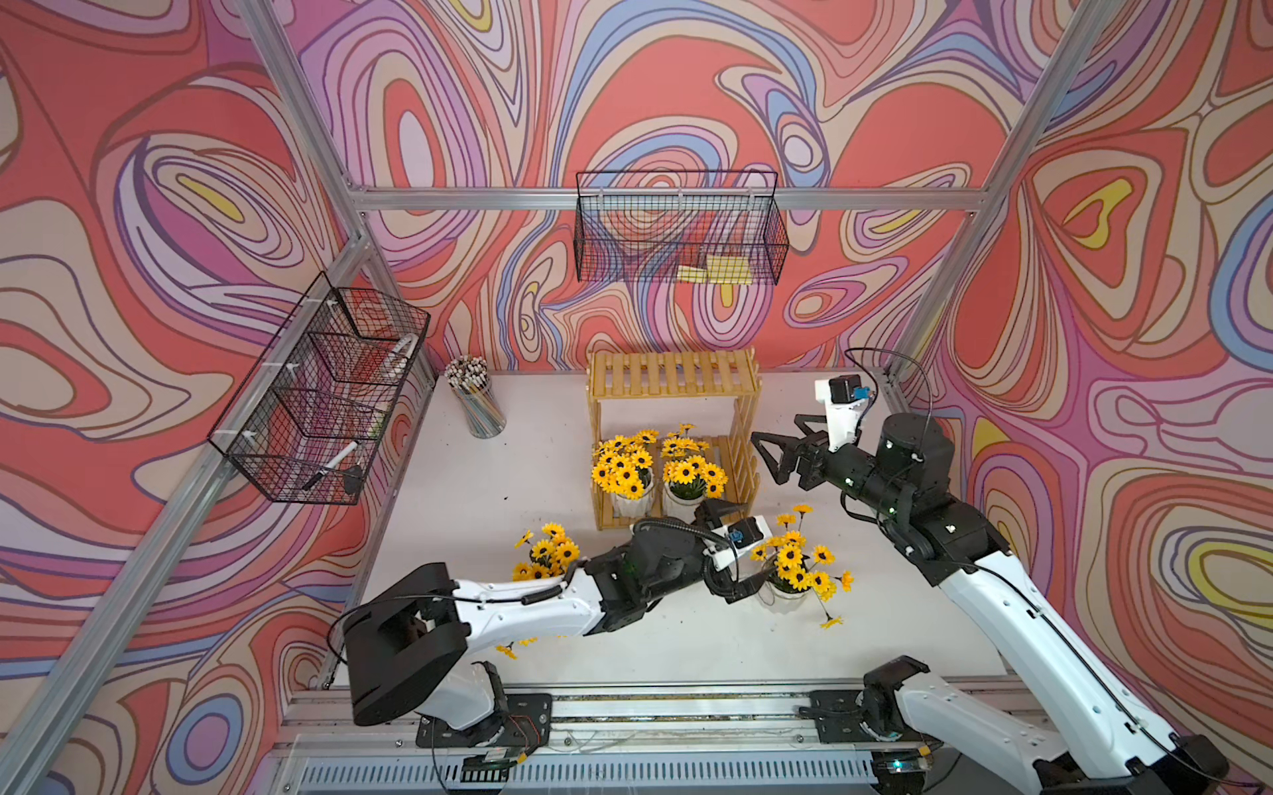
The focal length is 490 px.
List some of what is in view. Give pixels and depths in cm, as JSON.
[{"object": "cup of pencils", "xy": [475, 377], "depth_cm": 96.4}]
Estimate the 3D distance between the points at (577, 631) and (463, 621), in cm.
16.1
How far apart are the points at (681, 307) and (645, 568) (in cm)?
71.8
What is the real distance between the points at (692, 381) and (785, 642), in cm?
47.0
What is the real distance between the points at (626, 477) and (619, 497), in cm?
10.1
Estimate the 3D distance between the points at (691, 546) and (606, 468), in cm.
29.2
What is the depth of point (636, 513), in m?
0.92
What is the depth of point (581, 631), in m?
0.56
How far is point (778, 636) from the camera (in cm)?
84.2
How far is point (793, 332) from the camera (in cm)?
119.0
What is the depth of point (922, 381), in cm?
116.9
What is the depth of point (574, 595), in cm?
54.7
